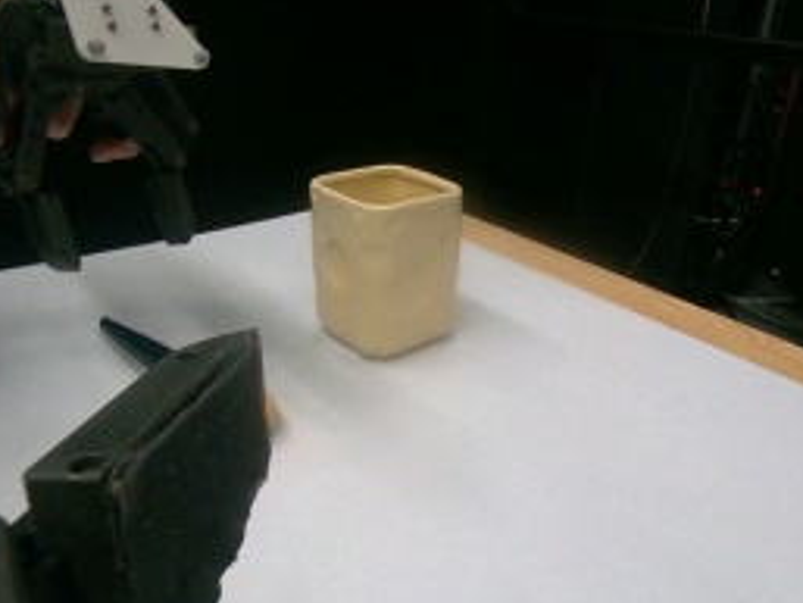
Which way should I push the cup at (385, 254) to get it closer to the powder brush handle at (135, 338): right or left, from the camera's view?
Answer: left
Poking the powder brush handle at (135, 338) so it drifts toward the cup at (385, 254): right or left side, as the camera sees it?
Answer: left
